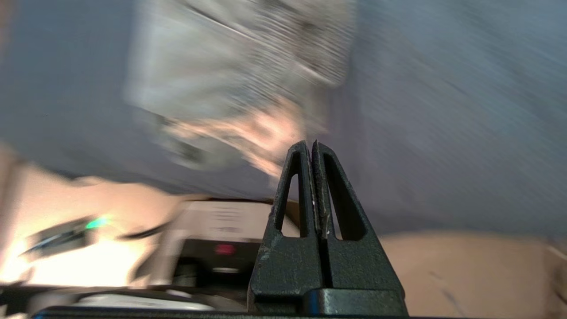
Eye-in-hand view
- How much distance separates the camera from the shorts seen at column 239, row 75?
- 14.5 in.
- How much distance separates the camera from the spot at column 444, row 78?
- 13.8 in.
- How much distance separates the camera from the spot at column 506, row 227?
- 13.6 in.
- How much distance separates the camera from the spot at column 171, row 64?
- 15.7 in.
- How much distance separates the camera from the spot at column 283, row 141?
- 14.4 in.
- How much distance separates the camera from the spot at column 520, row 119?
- 12.9 in.
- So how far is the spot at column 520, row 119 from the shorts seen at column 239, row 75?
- 13.5 in.
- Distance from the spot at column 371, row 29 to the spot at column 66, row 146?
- 20.7 in.
